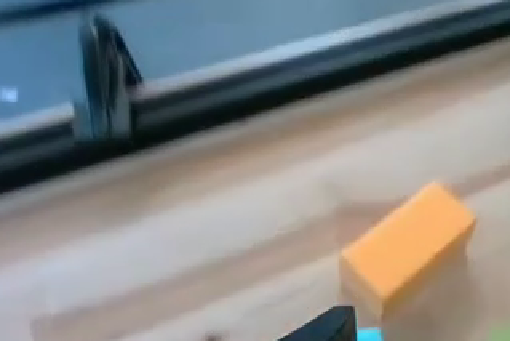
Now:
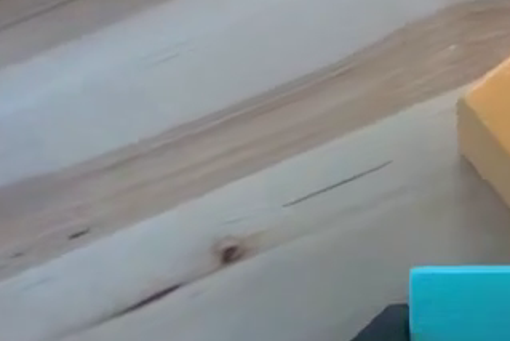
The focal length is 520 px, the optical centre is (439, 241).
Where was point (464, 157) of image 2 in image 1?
[343, 285]
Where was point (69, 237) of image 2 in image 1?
[108, 338]
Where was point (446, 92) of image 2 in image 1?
[333, 253]
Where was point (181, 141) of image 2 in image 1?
[181, 282]
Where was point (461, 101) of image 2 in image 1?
[341, 257]
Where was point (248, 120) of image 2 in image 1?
[221, 269]
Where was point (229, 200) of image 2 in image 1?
[210, 313]
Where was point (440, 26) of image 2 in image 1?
[328, 220]
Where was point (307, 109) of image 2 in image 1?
[256, 263]
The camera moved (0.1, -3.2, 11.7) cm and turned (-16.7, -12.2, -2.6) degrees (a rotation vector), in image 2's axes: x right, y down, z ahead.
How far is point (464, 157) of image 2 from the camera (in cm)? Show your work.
Same point in image 1: (343, 285)
Lens distortion: small
Without the rotation = (343, 285) rotated by (16.7, 12.2, 2.6) degrees = (456, 130)
Disparity in y = 130 − 157 = -27 px
Pixels from centre = 130 − 241 = -111 px
Depth = (focal length × move down − pixels from centre × move ahead) ÷ disparity = (520 × (-3.2) − (-111) × 11.7) ÷ (-27) = (-1664 − (-1298.7)) ÷ (-27) = -365.3 ÷ (-27) = 13.5 cm
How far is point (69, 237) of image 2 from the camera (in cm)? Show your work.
Same point in image 1: (108, 338)
Lens distortion: small
Without the rotation = (108, 338) rotated by (16.7, 12.2, 2.6) degrees = (249, 171)
Disparity in x = 249 − 69 = 180 px
Pixels from centre = 249 − 439 = -190 px
Depth = (focal length × move right − pixels from centre × move ahead) ÷ disparity = (520 × 0.1 − (-190) × 11.7) ÷ 180 = (52 − (-2223)) ÷ 180 = 2275 ÷ 180 = 12.6 cm
